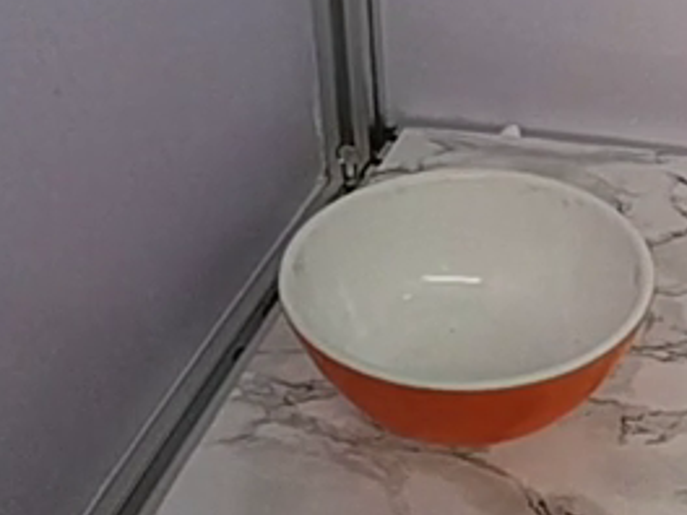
more distant: the spot at pixel 654,84 or the spot at pixel 37,409:
the spot at pixel 654,84
camera range to the spot at pixel 391,492:
27.1 cm
direct distance the spot at pixel 391,492–the spot at pixel 167,204:
16.4 cm
more remote of the spot at pixel 167,204 and the spot at pixel 542,394:
the spot at pixel 167,204
the spot at pixel 409,508 z distance from camera:
26.5 cm
measured depth of the spot at pixel 459,211:
31.6 cm
